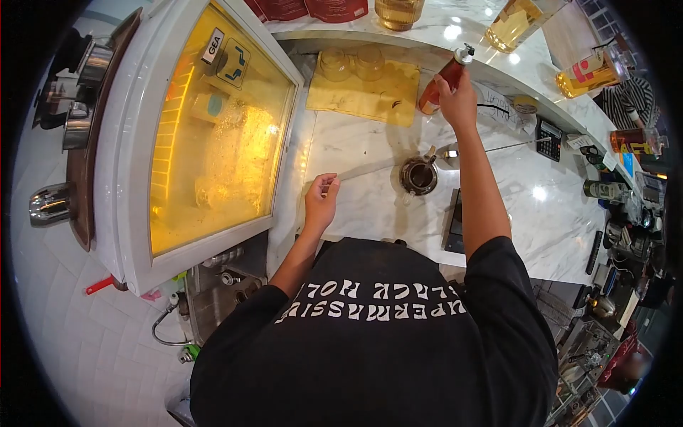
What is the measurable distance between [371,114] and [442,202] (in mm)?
314

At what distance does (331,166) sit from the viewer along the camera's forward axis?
59.3 centimetres

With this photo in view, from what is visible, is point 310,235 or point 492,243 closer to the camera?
point 492,243

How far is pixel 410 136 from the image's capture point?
0.552m

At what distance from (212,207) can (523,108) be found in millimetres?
981

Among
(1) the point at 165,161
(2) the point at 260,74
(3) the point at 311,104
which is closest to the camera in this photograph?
(1) the point at 165,161

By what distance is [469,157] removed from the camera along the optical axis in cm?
32.3

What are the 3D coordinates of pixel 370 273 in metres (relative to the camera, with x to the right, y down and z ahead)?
(0.038, 0.082, 0.336)

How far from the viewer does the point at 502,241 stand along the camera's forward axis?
0.285 meters

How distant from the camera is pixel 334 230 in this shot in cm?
63.1

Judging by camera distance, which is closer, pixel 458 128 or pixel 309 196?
pixel 458 128

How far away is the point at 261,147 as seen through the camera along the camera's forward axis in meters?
0.439

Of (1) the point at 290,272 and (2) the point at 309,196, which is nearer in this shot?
(1) the point at 290,272

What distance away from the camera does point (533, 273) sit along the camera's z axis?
557 millimetres

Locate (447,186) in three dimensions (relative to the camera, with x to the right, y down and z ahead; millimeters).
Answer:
(285, -99, 566)

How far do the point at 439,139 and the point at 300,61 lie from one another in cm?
48.4

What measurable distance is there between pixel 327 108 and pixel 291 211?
1.028 ft

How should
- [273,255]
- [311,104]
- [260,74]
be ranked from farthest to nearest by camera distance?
[273,255] > [311,104] > [260,74]

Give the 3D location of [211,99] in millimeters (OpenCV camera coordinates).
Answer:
(-308, -280, 373)

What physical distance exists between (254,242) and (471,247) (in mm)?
585

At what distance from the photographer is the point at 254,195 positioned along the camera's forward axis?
1.543ft

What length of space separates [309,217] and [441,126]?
446 millimetres

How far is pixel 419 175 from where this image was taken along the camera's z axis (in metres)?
0.553
